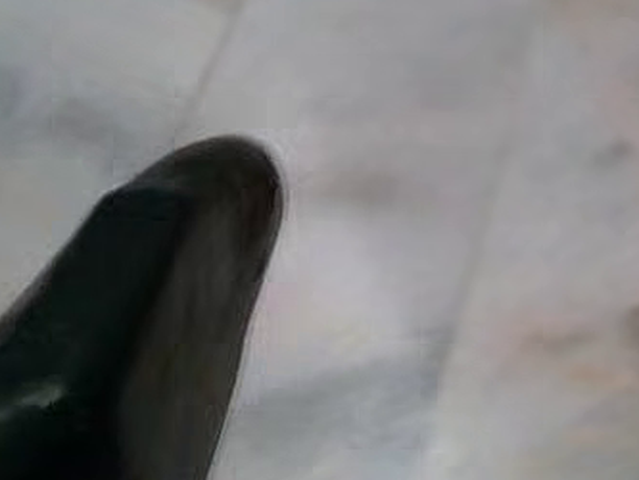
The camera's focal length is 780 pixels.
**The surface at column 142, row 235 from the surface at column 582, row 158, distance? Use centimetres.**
Approx. 74.6 cm.

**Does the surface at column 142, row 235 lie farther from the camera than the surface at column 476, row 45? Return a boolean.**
False

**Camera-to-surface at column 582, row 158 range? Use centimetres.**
Approx. 75.7 cm.

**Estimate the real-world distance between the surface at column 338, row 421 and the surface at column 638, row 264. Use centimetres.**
Approx. 32.3 cm.

